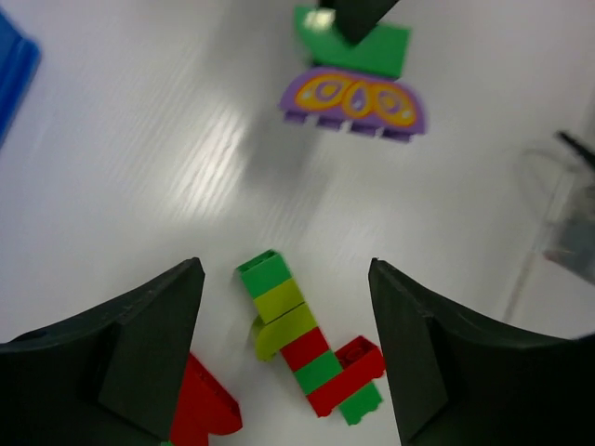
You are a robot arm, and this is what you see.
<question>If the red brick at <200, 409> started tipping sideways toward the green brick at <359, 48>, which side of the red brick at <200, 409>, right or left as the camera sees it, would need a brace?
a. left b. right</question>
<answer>b</answer>
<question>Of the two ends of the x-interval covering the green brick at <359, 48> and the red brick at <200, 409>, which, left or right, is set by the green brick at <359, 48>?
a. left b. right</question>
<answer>b</answer>
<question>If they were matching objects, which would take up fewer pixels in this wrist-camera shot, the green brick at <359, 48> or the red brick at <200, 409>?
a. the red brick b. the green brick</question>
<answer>a</answer>
